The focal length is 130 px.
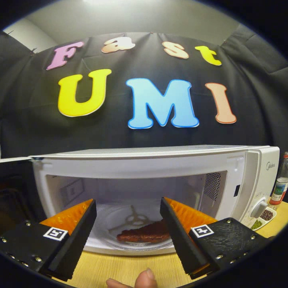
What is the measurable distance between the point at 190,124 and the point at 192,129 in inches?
1.22

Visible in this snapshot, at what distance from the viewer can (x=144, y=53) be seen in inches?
25.62

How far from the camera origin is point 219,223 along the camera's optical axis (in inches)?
2.96

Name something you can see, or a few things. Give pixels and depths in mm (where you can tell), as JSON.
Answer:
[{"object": "pale wood-grain worktop", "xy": [124, 268]}, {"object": "microwave", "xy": [149, 160], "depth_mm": 126}, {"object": "glass turntable", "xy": [132, 224]}, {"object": "pale ceiling", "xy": [128, 18]}, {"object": "food", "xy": [144, 234]}, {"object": "black cloth wall", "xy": [8, 120]}]

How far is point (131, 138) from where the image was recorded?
0.59 meters

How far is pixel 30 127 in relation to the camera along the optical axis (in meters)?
0.53

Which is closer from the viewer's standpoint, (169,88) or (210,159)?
(210,159)

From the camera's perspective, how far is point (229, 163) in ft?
0.44

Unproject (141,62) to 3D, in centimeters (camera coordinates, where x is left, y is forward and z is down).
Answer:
(0.0, 64.0, -56.1)

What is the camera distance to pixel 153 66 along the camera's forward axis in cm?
64.0

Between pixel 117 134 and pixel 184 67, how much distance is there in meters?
0.63

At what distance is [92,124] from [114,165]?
52.0cm

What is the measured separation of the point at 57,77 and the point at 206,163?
0.91 meters

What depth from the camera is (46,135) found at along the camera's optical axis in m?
0.55

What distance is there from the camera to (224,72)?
0.67 metres

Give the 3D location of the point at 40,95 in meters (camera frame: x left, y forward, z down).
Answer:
(0.615, 0.558, -0.355)

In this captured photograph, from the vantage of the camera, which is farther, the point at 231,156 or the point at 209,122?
the point at 209,122
